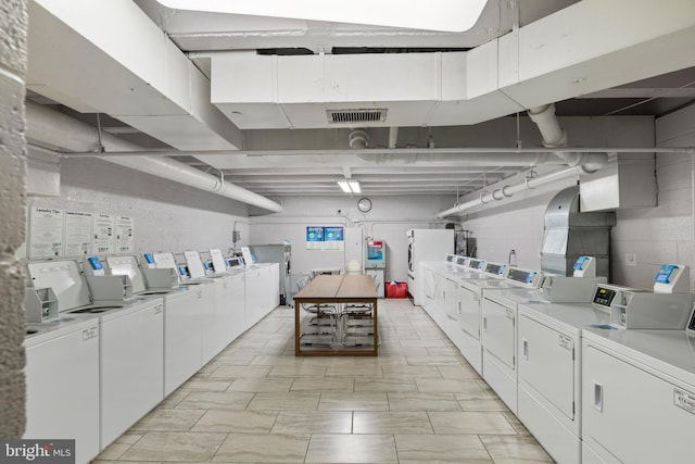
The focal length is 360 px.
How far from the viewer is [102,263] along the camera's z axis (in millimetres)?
3705

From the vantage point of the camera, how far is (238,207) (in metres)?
8.45

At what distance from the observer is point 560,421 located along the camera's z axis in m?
2.33

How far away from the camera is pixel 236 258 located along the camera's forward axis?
6957 mm

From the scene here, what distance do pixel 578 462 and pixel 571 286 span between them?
1324mm

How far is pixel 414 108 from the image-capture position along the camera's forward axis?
2.38 meters

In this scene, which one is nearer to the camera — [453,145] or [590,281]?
[590,281]

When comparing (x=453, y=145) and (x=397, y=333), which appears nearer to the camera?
(x=453, y=145)

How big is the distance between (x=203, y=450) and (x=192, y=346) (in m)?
1.55

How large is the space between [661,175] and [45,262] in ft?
17.9

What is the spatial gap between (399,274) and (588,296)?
21.5 feet

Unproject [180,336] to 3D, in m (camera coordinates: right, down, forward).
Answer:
(-1.73, 1.08, 3.70)

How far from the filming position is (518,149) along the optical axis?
294cm

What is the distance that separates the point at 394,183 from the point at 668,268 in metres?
5.25

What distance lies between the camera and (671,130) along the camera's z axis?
3.22 m

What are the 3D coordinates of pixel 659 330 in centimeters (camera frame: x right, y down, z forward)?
(187, 59, 213)

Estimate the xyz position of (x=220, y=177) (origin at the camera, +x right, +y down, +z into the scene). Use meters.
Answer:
(-2.01, -0.86, 5.65)

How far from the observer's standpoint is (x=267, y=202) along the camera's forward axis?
7.64m

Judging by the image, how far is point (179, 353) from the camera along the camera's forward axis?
365cm

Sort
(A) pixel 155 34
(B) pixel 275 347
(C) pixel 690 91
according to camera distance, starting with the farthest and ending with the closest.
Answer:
(B) pixel 275 347 > (C) pixel 690 91 > (A) pixel 155 34

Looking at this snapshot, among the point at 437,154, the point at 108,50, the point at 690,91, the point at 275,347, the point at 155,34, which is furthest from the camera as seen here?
the point at 275,347

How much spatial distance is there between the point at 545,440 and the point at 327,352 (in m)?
2.73
